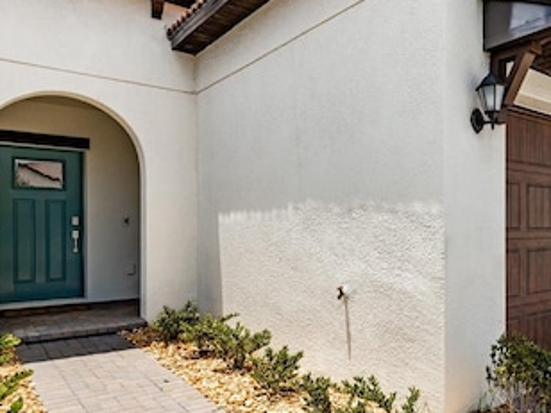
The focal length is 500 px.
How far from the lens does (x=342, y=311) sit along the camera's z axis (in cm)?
520

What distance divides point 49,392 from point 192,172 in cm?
400

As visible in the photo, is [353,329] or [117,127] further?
[117,127]

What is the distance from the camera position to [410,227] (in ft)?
14.2

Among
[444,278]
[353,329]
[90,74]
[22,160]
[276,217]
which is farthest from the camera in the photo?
[22,160]

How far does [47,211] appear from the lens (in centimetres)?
990

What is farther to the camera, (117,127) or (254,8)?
(117,127)

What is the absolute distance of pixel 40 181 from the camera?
32.4 feet

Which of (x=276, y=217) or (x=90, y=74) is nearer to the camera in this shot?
(x=276, y=217)

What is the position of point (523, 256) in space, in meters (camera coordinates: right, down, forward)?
(2.71, 0.55, 4.99)

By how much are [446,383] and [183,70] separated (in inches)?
265

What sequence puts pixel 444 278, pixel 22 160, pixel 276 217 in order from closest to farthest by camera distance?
1. pixel 444 278
2. pixel 276 217
3. pixel 22 160

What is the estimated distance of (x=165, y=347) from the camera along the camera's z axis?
24.2 ft

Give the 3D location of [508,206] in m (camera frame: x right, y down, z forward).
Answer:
(2.45, 0.00, 4.84)

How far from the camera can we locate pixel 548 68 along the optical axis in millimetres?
4712

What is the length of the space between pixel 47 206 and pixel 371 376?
23.8 feet

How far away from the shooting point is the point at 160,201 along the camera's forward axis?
8574 mm

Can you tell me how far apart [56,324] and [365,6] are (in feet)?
22.0

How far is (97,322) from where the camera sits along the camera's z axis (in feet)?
28.4

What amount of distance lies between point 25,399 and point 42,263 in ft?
14.9

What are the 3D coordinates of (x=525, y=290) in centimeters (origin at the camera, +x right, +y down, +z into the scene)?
(276, 93, 502)

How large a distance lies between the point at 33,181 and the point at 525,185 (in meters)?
8.25

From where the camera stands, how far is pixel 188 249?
28.7 feet
